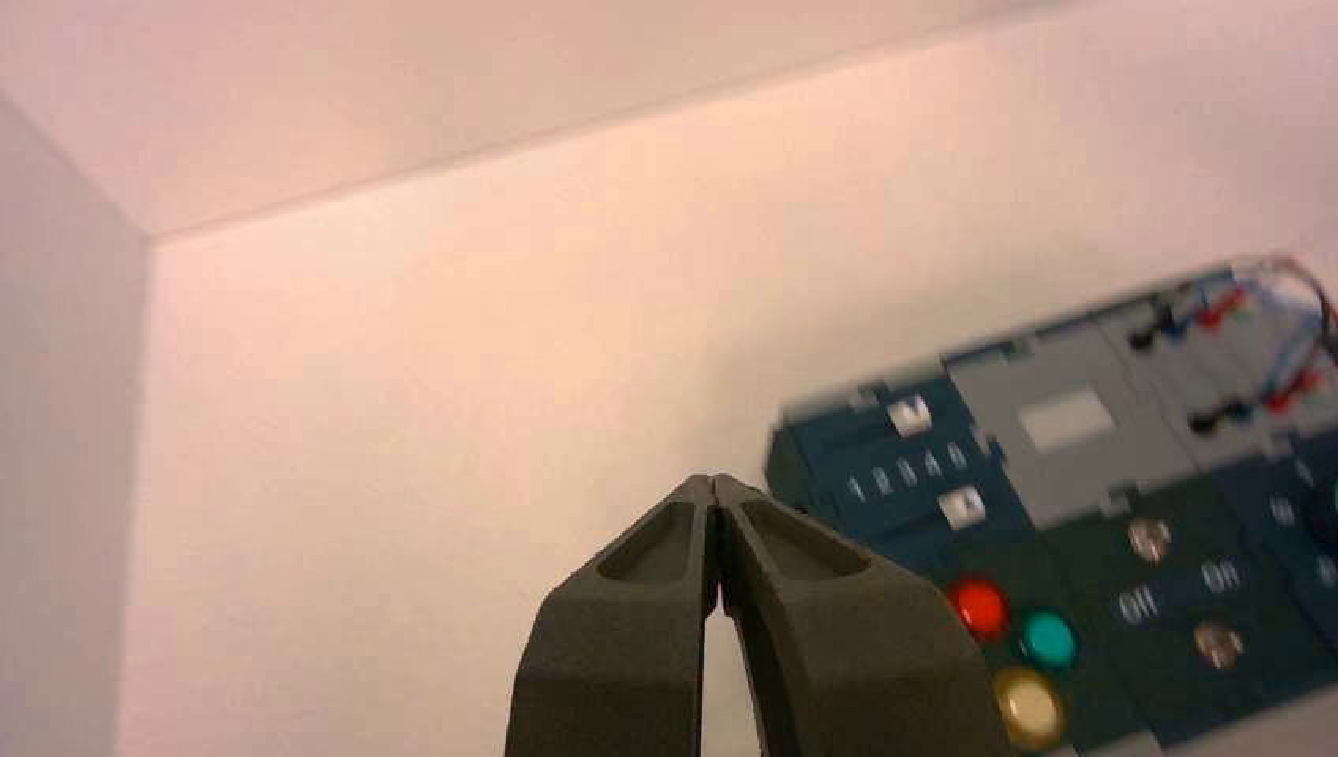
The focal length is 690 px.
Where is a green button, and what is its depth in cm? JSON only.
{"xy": [1046, 631], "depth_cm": 32.3}
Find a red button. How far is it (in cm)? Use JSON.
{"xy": [977, 600], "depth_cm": 33.1}
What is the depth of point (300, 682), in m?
0.41
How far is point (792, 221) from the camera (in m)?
0.55
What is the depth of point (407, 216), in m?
0.58
